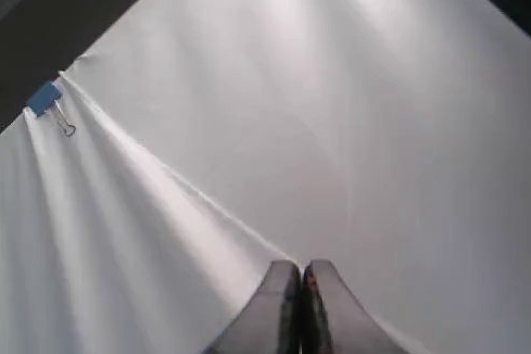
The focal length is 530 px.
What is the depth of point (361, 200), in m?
0.744
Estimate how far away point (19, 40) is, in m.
2.245
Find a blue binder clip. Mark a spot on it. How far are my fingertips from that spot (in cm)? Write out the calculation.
Where the fingertips would meet: at (298, 327), depth ≈ 12.0 cm
Blue binder clip: at (48, 96), depth ≈ 82.1 cm
Ahead = object depth - fingertip depth = 82.1 - 12.0 = 70.1 cm
Right of the fingertips ≈ -37.2 cm
Down from the fingertips ≈ -15.7 cm
Total distance = sqrt(ahead^2 + right^2 + down^2) = sqrt(70.1^2 + (-37.2)^2 + (-15.7)^2) = 80.9 cm
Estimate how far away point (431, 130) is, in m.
0.735
